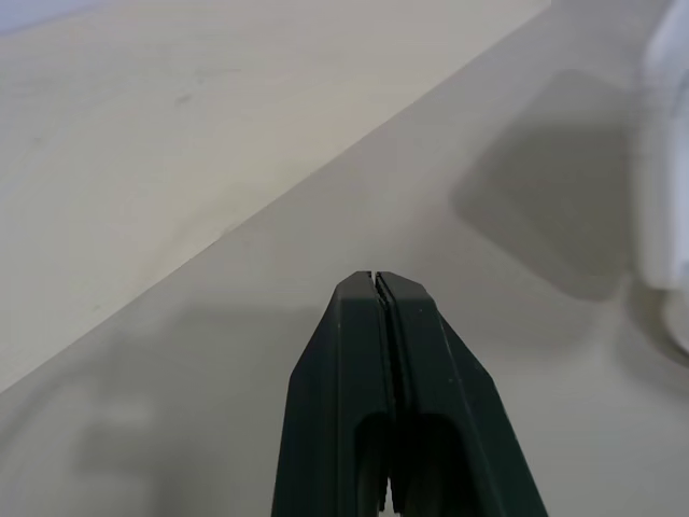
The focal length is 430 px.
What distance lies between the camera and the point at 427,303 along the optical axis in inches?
2.90

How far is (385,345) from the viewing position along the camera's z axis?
0.068 metres

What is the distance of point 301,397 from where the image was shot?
0.062 m

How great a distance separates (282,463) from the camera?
2.20 inches

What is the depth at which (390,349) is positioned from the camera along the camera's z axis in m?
0.068
